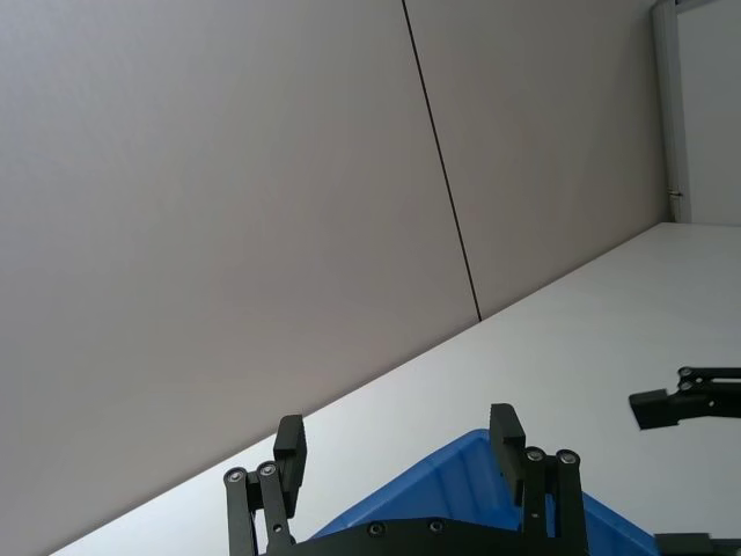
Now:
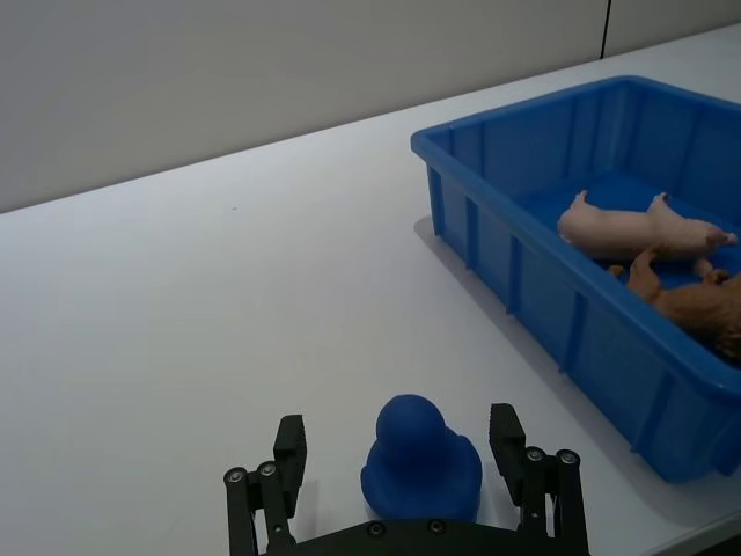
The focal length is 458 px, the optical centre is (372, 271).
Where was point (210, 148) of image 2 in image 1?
[113, 511]
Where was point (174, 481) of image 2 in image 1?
out of view
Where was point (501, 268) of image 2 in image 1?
out of view
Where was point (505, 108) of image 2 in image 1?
[372, 505]
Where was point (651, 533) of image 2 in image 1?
out of view
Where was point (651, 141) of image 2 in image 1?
hidden
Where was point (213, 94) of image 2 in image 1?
[112, 459]
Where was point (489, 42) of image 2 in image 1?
[378, 335]
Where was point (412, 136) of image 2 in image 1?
out of view
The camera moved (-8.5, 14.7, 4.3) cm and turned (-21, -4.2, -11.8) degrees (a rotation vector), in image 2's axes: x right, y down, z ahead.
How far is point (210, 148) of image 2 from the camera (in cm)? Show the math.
Same point in image 1: (113, 511)
Lens distortion: small
Without the rotation = (113, 511) rotated by (21, 4.2, 11.8) degrees = (154, 275)
Disparity in y = 275 − 148 = 127 px
Pixels from centre = 275 − 271 = 4 px
Depth = (focal length × move down − pixels from centre × move ahead) / disparity = (458 × 14.7 − 4 × 4.3) / 127 = (6732.6 − 17.2) / 127 = 6715.4 / 127 = 52.9 cm
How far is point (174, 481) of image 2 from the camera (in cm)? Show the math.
Same point in image 1: out of view, so can't triangulate
Depth by eye ≈ 19.9 cm
